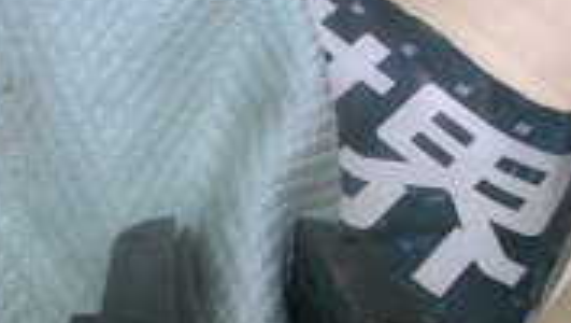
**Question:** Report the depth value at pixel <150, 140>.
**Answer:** ~4.0 inches

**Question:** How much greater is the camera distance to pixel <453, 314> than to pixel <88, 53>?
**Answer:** ~0.9 inches

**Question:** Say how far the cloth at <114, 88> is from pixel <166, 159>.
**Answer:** ~0.6 inches

